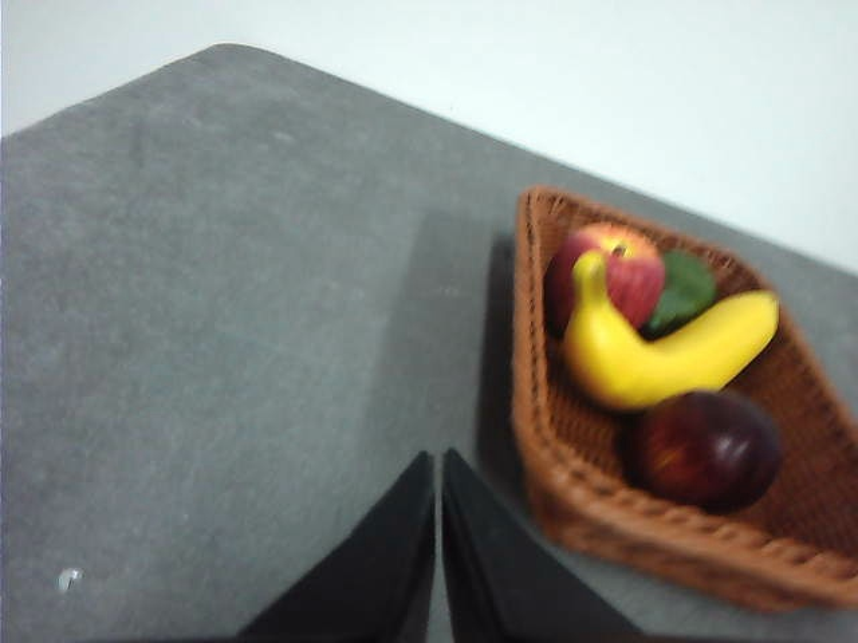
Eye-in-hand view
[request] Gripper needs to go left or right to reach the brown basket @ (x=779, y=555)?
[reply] right
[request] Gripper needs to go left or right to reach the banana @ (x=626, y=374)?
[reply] right
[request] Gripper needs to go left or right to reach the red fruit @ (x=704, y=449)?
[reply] right
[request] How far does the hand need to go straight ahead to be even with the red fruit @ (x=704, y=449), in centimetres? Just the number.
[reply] 13.2
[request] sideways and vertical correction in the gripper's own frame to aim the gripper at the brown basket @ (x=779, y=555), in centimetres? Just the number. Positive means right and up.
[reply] (12.7, -9.2)
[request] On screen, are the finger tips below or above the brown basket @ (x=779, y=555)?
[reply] above
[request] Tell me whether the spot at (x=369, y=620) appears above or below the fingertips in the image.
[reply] below
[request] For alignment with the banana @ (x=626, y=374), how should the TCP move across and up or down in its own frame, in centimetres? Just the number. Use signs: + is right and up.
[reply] (9.4, -6.3)
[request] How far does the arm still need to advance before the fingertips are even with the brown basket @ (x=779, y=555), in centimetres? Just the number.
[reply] 8.0
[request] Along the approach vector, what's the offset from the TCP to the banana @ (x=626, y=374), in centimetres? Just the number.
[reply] 17.7
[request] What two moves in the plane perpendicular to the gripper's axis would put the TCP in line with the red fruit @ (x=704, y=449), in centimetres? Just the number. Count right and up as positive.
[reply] (11.8, -7.9)
